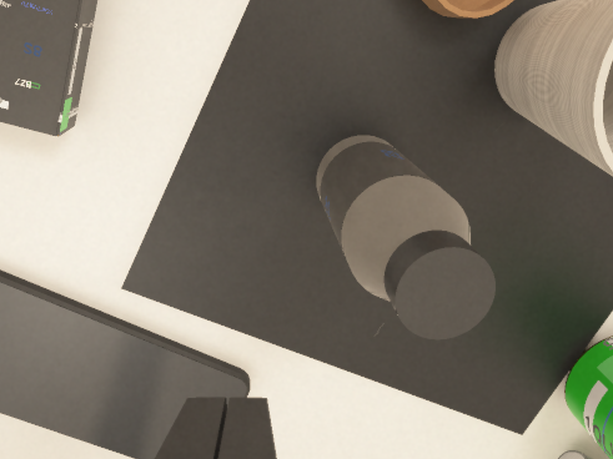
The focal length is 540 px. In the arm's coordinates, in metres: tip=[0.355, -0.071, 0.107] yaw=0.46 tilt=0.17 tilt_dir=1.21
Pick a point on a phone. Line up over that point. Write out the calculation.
Phone: pixel (66, 364)
Going straight down, the gripper lands at: (236, 174)
Offset right in the picture: about -0.091 m
Offset up in the picture: about -0.096 m
Picture right, in the arm's axes = (cos(yaw), sin(yaw)) = (cos(0.46), sin(0.46)) = (0.896, 0.444)
Picture up, in the arm's axes = (-sin(yaw), cos(yaw)) = (-0.444, 0.896)
Move = offset right * picture right + offset up * picture up = -0.091 * (0.896, 0.444) + (-0.096) * (-0.444, 0.896) = (-0.039, -0.126) m
Target = tip + move = (0.355, -0.071) + (-0.039, -0.126) = (0.316, -0.197) m
Distance to move = sqrt((-0.039)^2 + (-0.126)^2) = 0.132 m
Lined up before moving (within 0.02 m)? 0.132 >= 0.02, so no
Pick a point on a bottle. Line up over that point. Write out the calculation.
Bottle: pixel (405, 237)
Going straight down, the gripper lands at: (236, 174)
Offset right in the picture: about 0.053 m
Offset up in the picture: about 0.006 m, after correcting for the viewing angle (in raw pixels, the point is below the landing spot)
Picture right, in the arm's axes = (cos(yaw), sin(yaw)) = (cos(0.46), sin(0.46)) = (0.896, 0.444)
Picture up, in the arm's axes = (-sin(yaw), cos(yaw)) = (-0.444, 0.896)
Move = offset right * picture right + offset up * picture up = 0.053 * (0.896, 0.444) + 0.006 * (-0.444, 0.896) = (0.045, 0.029) m
Target = tip + move = (0.355, -0.071) + (0.045, 0.029) = (0.400, -0.042) m
Distance to move = sqrt(0.045^2 + 0.029^2) = 0.054 m
Lined up before moving (within 0.02 m)? 0.054 >= 0.02, so no
